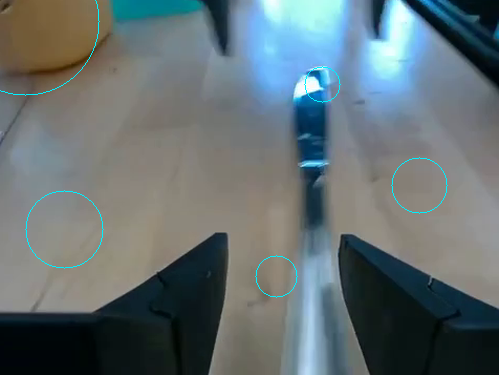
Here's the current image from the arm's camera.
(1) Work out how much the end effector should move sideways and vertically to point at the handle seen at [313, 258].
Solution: 1.5 centimeters right, 1.6 centimeters down
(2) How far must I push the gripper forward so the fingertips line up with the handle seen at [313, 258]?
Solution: 2.0 centimeters
